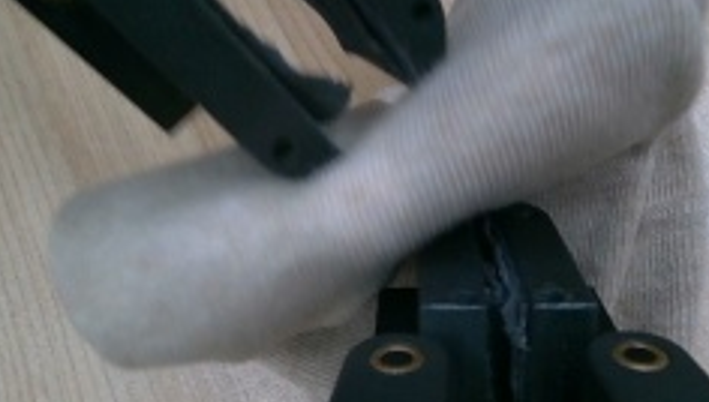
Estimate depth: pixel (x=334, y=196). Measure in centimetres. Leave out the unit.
7.4

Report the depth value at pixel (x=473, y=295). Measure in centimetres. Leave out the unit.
6.6

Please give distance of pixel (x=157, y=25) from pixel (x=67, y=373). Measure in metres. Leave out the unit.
0.090

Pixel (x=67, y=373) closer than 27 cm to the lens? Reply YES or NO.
YES

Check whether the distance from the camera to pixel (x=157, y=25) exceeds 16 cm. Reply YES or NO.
NO

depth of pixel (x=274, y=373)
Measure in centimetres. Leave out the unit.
12.3

